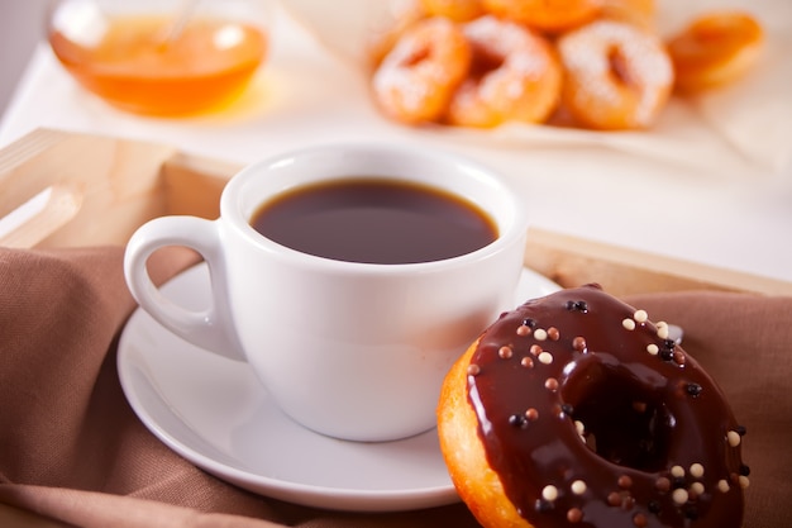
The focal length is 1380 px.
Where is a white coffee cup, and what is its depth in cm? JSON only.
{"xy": [342, 307], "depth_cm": 38.1}
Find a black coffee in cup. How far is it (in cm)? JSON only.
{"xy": [375, 220], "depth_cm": 42.8}
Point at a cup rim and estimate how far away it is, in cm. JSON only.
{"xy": [372, 267], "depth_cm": 37.6}
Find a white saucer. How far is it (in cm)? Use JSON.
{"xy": [262, 432], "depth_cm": 41.0}
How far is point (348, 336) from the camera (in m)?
0.386
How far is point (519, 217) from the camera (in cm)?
40.7
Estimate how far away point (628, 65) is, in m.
0.654
